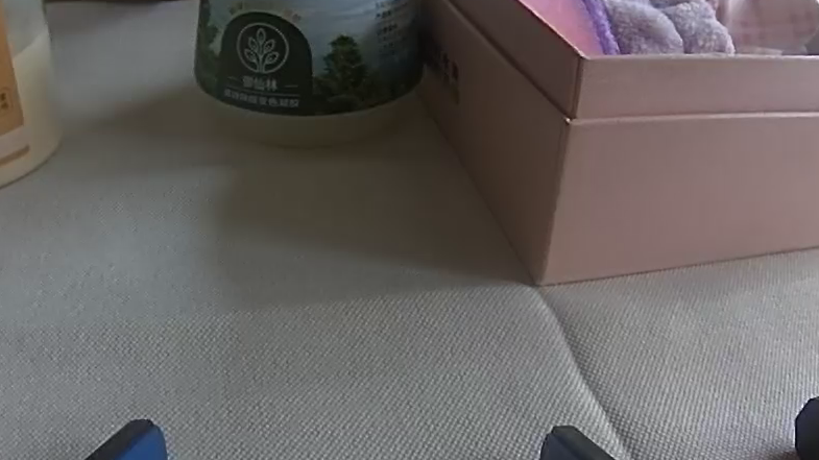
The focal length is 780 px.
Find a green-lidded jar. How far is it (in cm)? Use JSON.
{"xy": [308, 17], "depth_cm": 24.3}
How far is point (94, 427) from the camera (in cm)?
17.0
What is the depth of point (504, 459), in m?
0.165
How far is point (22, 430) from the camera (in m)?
0.167
